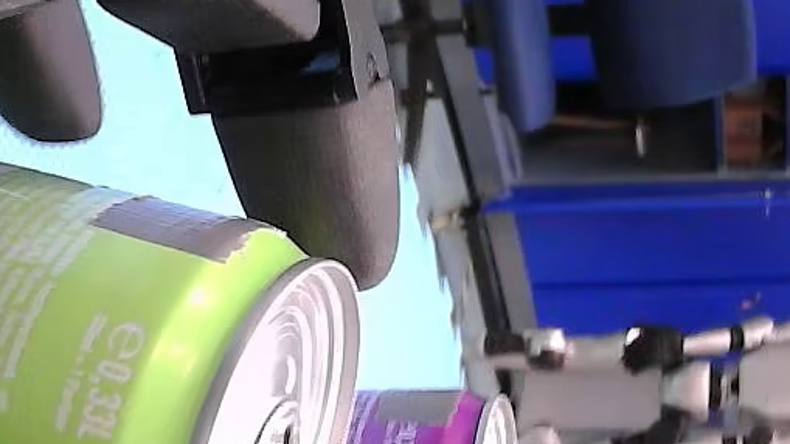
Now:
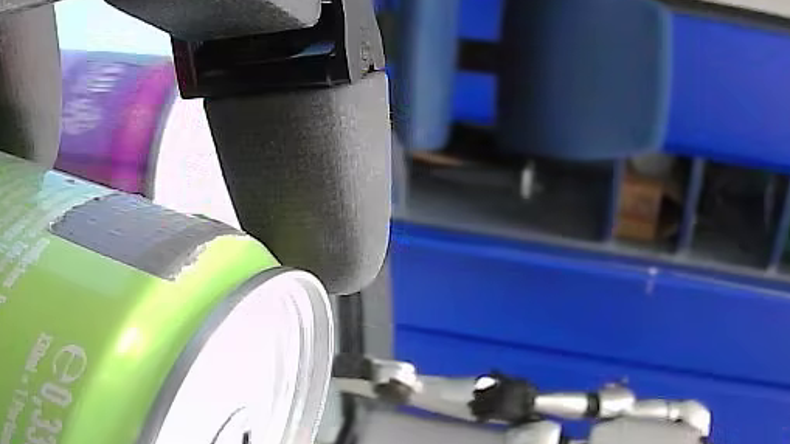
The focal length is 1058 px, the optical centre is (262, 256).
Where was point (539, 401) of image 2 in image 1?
[686, 344]
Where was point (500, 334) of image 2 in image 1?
[635, 277]
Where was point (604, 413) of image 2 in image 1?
[749, 345]
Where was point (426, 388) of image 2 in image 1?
[577, 351]
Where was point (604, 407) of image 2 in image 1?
[748, 339]
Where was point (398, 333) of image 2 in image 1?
[537, 298]
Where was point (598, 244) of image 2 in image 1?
[712, 174]
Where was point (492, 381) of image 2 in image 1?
[638, 332]
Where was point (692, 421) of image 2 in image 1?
out of view
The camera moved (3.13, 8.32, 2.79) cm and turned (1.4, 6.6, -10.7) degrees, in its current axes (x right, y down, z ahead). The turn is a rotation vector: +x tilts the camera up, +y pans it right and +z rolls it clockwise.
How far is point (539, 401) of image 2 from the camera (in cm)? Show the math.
Same point in image 1: (686, 344)
Lens distortion: too large to triangulate
Depth by eye ≈ 223.3 cm
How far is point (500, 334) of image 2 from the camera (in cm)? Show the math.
Same point in image 1: (635, 277)
Lens distortion: too large to triangulate
Depth by eye ≈ 329.7 cm
